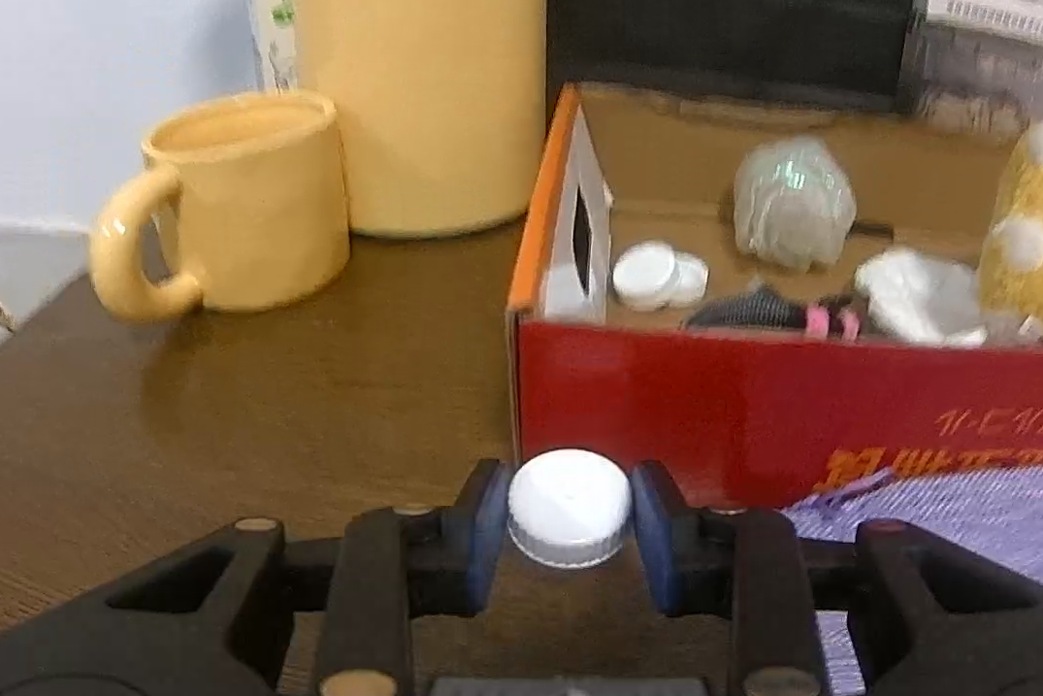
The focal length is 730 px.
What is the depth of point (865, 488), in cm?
18.8
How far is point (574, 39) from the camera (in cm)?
45.5
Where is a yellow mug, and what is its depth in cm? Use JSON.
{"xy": [240, 183], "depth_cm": 27.5}
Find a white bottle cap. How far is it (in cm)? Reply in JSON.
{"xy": [569, 499], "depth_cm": 13.3}
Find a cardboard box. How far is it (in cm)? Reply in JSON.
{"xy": [752, 415], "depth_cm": 18.1}
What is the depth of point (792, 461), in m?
0.190
